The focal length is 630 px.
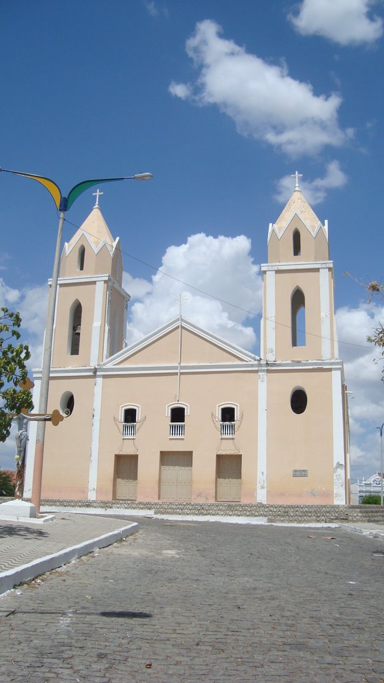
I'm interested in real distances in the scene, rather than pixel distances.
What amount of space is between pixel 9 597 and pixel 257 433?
17.5 m

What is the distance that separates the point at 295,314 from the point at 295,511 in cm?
900

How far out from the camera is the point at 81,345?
26.1 m

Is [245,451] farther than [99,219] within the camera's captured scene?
No

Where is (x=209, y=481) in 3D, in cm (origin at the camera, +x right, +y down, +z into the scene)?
(65, 512, 2328)

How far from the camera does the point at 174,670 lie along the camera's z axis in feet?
14.2

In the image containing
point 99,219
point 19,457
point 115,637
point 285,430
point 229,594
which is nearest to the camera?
point 115,637

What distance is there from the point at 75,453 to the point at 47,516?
12507 millimetres

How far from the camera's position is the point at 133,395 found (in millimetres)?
24781

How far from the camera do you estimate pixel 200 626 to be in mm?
5406

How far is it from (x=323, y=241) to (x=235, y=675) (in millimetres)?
22479

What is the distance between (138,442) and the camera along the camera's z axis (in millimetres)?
24203

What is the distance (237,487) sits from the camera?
23312 millimetres

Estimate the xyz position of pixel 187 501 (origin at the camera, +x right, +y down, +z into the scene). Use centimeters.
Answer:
(-18, 592, 2342)

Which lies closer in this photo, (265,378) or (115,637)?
(115,637)

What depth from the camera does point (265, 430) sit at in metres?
23.0

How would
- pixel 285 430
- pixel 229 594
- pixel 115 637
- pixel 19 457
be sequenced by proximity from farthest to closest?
1. pixel 285 430
2. pixel 19 457
3. pixel 229 594
4. pixel 115 637

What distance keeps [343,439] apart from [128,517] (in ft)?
26.7

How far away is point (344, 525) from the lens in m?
18.8

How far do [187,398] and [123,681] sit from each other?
65.8 ft

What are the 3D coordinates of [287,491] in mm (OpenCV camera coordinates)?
(3356, 5312, 22422)

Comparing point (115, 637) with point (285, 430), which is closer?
point (115, 637)

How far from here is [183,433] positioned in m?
23.9
